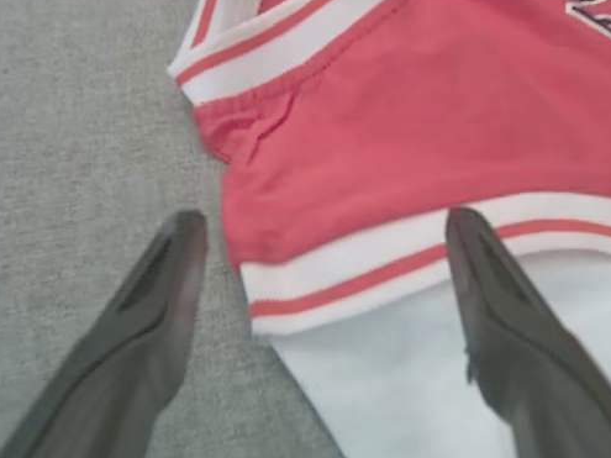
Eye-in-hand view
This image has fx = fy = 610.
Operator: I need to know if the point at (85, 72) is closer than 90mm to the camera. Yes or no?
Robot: No.
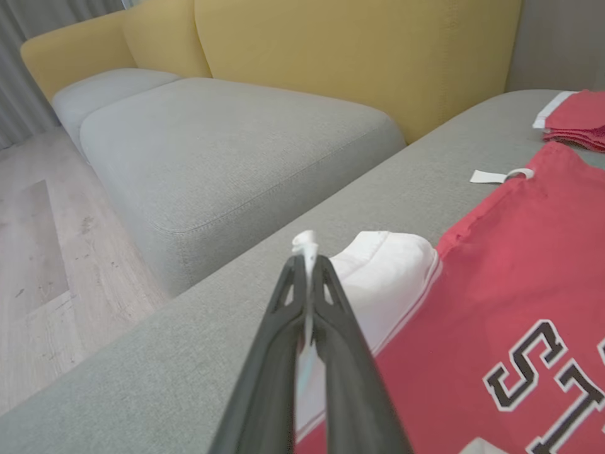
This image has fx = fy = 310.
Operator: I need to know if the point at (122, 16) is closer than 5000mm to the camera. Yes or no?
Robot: Yes.
